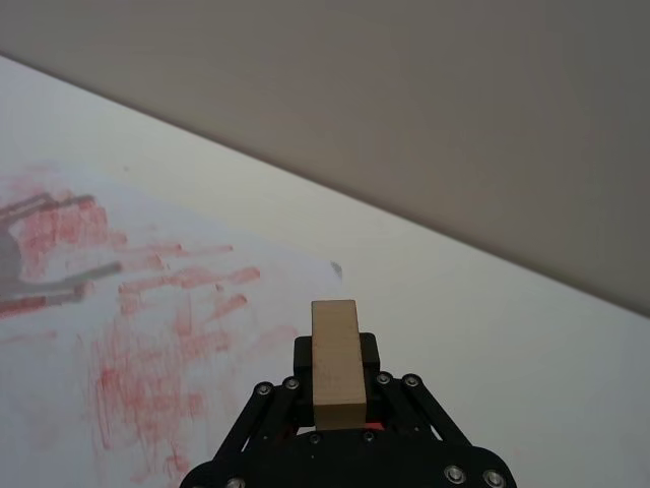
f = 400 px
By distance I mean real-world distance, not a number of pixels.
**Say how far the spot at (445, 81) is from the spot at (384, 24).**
Straight line: 60 mm.

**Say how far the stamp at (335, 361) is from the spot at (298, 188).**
Straight line: 259 mm.

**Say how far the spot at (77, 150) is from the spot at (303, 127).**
Straight line: 215 mm.

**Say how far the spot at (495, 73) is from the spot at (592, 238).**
Straight line: 151 mm.

